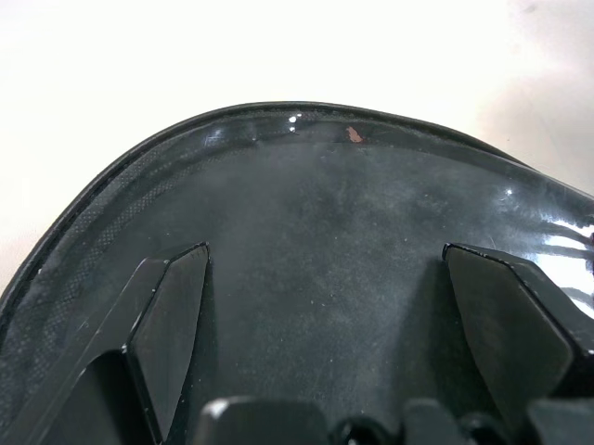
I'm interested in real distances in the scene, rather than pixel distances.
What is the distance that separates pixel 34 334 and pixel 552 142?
19.5 centimetres

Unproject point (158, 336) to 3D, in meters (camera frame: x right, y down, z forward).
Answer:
(-0.025, 0.021, 0.067)

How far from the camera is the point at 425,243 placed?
11.2 centimetres

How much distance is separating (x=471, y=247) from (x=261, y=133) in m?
0.078

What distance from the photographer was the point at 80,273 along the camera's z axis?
0.094 metres

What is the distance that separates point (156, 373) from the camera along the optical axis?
2.57 inches

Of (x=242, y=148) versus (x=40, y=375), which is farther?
(x=242, y=148)

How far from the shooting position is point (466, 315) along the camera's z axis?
0.300 ft

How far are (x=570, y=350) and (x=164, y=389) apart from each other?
0.230ft

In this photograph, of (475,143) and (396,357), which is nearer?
(396,357)

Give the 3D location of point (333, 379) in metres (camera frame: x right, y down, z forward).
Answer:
(0.009, 0.039, 0.091)

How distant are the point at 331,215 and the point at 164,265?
0.057 m

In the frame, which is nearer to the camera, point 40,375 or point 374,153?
point 40,375

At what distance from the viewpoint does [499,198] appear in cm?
12.0

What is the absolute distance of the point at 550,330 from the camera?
6.2 cm

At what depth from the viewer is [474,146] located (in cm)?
13.0

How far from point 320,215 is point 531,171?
7.4cm

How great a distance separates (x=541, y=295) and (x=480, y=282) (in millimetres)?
19

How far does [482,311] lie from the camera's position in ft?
0.274

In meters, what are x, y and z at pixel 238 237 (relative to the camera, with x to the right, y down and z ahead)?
(-0.017, 0.004, 0.109)

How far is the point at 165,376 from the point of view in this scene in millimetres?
69
